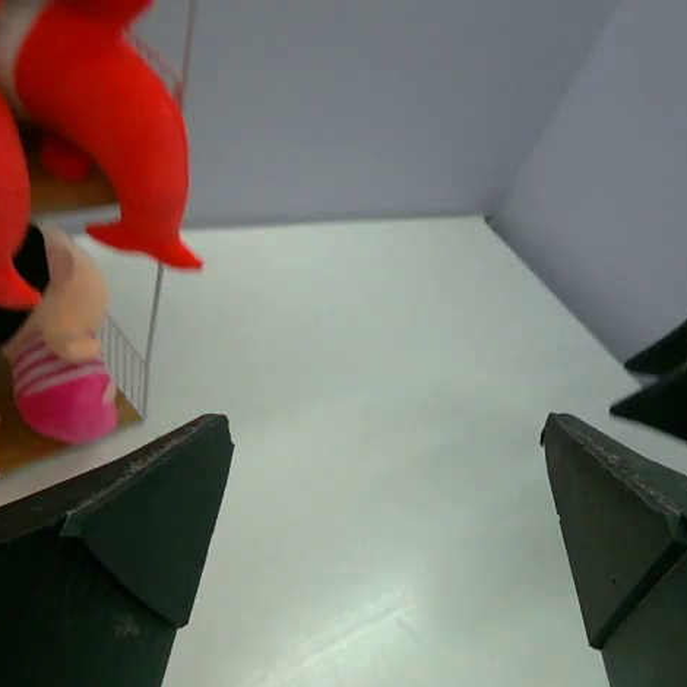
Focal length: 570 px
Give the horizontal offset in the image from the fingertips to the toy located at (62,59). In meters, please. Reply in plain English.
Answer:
Maybe 0.163 m to the left.
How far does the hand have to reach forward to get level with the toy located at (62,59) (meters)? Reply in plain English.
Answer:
0.206 m more.
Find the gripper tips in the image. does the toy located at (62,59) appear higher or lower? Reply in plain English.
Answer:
The toy located at (62,59) is higher in the image.
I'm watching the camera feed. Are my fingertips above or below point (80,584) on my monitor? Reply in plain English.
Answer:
The fingertips appear above point (80,584) in the camera image.
